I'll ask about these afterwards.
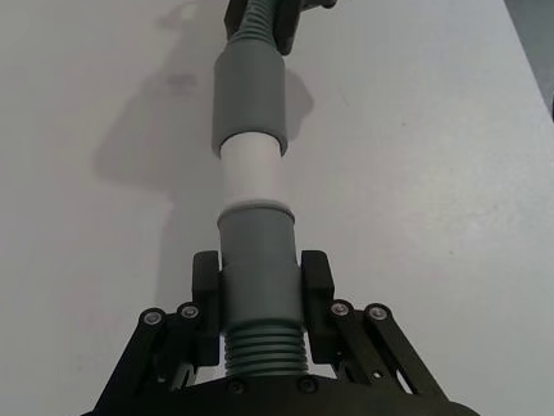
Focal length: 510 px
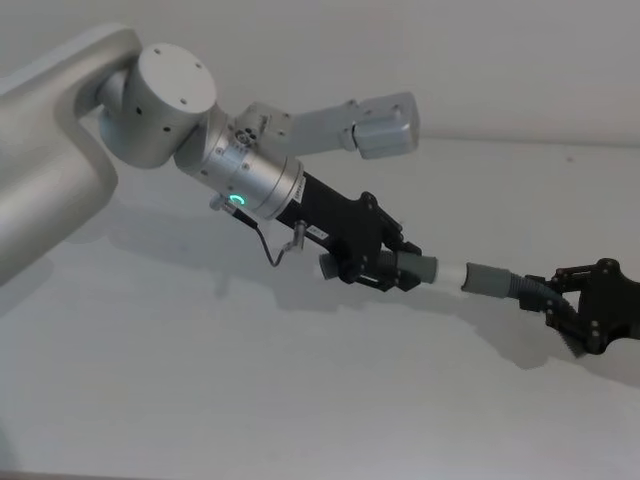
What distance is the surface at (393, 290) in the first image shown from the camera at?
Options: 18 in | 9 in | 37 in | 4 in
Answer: 9 in
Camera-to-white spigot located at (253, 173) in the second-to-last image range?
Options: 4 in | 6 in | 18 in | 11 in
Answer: 6 in
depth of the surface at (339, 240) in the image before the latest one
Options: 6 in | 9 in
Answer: 9 in
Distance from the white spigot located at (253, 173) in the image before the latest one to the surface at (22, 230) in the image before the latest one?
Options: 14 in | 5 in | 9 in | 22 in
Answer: 5 in
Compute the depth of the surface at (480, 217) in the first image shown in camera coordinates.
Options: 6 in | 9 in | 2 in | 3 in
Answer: 9 in
